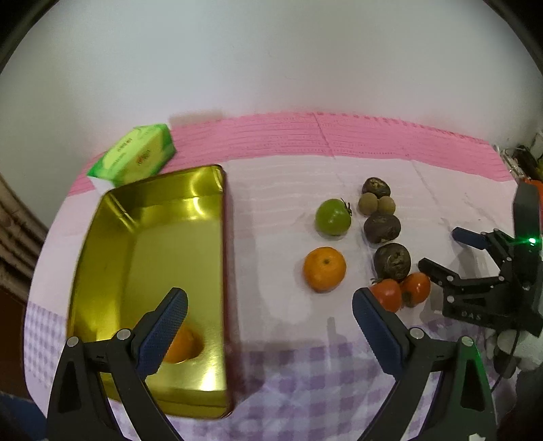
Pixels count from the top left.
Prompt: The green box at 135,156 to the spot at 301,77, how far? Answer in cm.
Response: 31.5 cm

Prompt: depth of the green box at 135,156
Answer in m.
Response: 0.242 m

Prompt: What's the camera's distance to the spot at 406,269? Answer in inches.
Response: 6.6 in

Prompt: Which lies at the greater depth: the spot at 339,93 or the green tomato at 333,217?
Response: the spot at 339,93

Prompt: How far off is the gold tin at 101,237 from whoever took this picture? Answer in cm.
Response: 20.2 cm

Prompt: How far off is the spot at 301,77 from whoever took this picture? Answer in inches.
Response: 12.2 in

